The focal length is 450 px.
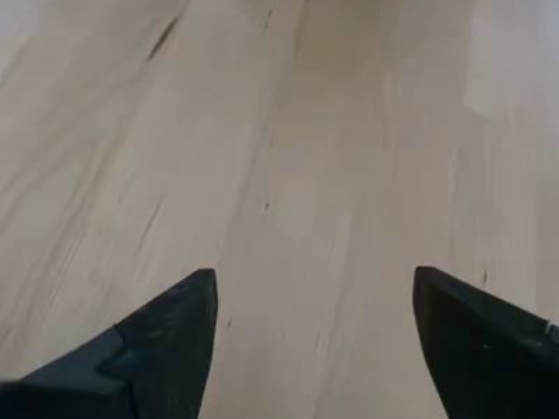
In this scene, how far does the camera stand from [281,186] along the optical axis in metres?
0.179

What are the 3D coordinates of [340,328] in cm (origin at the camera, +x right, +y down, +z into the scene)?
(2.2, 4.4, 16.6)

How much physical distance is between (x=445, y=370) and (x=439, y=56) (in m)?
0.193

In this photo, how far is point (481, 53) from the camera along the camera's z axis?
0.829 feet

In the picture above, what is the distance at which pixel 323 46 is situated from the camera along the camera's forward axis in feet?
0.701

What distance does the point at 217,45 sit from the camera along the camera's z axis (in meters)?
0.193

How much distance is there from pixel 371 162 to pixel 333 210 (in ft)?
0.102

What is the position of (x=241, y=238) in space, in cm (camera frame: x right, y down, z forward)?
(-1.4, 1.0, 16.5)

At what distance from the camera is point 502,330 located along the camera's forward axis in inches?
2.87

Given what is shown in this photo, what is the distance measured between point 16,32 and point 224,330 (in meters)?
0.131

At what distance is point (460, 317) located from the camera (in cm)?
8.4

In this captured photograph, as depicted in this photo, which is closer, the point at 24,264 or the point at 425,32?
the point at 24,264

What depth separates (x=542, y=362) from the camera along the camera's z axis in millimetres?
64

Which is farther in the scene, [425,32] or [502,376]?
[425,32]

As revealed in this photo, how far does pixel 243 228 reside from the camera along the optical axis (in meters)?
0.167

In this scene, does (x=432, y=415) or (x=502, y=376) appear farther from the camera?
(x=432, y=415)

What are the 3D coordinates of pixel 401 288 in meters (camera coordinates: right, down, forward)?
(0.048, 0.031, 0.181)

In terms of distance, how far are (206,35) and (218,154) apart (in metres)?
0.056

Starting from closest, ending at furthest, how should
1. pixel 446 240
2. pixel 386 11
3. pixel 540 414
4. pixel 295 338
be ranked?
1. pixel 540 414
2. pixel 295 338
3. pixel 446 240
4. pixel 386 11

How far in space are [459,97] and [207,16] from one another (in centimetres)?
13.0

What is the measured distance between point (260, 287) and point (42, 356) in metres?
0.072

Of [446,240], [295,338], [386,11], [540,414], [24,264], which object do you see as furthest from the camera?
[386,11]

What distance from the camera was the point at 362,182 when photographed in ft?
0.634
